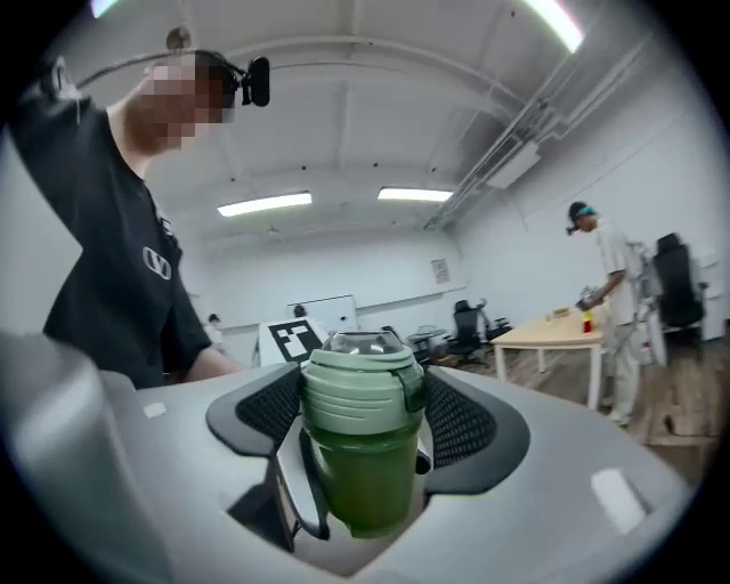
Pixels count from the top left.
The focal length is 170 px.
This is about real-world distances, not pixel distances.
The straight-line distance between the point at column 414, row 301 and the point at column 309, row 314 is 2.2 metres.
The estimated distance from the point at column 403, row 236 to the point at column 261, row 251 is 3.2 metres.
Measured in 3D, the distance from the point at column 308, row 171 to the point at column 451, row 323 is 4.1 metres.
Measured from the camera, the point at column 308, row 171 is 2.3 metres away.
